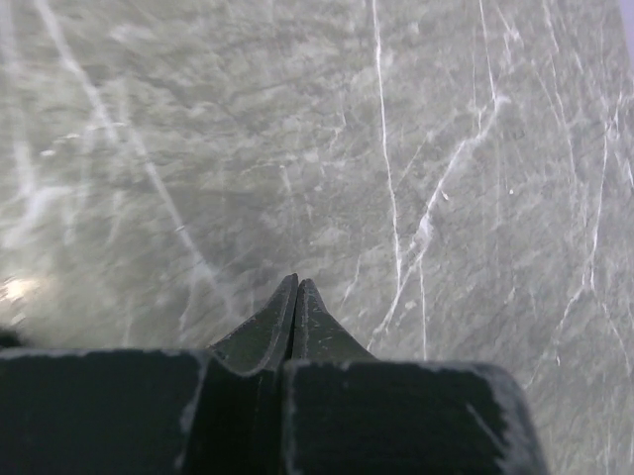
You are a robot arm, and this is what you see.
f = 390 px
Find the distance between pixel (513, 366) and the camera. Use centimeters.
Somewhere near 30.4 centimetres.

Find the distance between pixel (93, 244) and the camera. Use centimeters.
Somewhere near 17.4 centimetres.

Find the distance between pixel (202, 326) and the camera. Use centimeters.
Somewhere near 19.5 centimetres.

